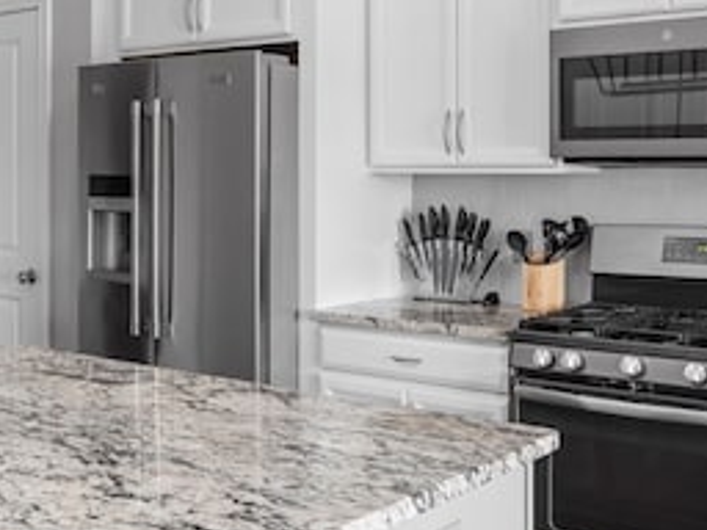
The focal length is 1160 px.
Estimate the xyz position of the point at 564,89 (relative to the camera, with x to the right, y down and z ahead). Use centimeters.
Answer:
(61, -51, 336)

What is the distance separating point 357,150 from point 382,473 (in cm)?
225

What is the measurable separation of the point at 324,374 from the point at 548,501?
81cm

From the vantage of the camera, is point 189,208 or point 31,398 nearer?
point 31,398

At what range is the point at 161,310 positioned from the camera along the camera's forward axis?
3.83 meters

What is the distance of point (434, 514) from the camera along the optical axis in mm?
1784

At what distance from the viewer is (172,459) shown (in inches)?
71.8

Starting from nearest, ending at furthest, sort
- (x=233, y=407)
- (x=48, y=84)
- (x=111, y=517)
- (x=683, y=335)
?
(x=111, y=517) → (x=233, y=407) → (x=683, y=335) → (x=48, y=84)

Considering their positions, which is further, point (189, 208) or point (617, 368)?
point (189, 208)

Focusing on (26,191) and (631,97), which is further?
(26,191)

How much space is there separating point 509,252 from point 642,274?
19.0 inches

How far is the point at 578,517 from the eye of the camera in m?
3.23

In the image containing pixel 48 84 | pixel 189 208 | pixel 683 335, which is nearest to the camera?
pixel 683 335

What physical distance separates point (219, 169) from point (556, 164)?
41.2 inches

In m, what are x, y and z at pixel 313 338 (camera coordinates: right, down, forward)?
(-0.13, 0.23, 3.71)

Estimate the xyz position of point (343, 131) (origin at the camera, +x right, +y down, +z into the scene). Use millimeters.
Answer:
(-34, -441, 3792)

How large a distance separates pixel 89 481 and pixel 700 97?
82.9 inches

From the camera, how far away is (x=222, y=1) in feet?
12.7

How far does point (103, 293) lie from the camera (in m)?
4.01

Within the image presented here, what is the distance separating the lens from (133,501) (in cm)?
160

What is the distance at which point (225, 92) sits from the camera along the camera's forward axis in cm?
363

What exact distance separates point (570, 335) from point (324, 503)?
68.0 inches

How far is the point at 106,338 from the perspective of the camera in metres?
4.02
